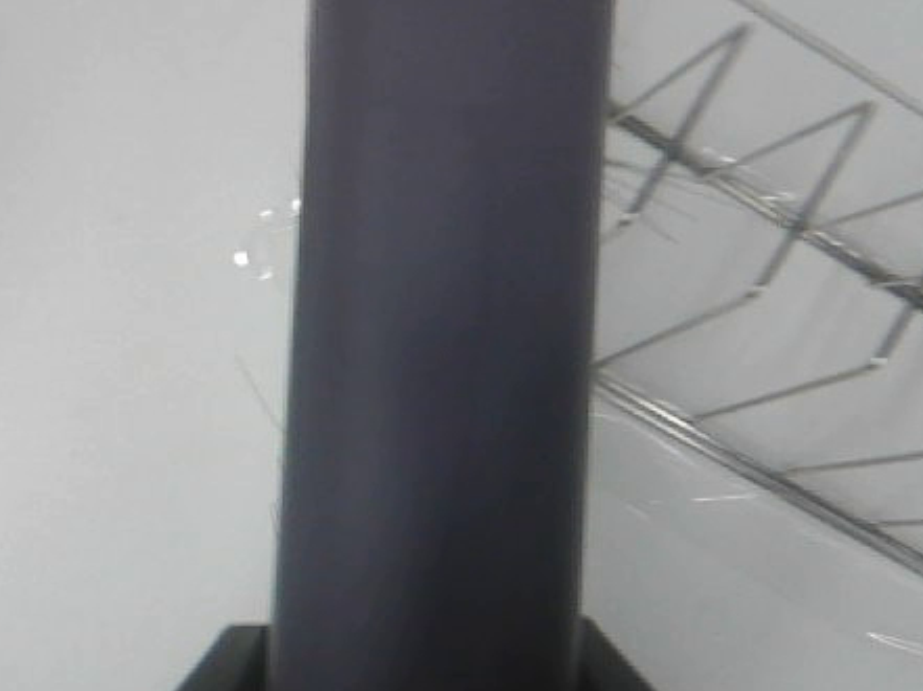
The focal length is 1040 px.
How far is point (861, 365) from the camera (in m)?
0.35
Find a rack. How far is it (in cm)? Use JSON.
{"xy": [842, 277], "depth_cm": 34.8}
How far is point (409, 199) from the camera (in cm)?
8.7
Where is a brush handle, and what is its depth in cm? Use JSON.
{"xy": [434, 363], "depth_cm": 8.6}
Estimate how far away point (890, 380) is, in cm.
35.0
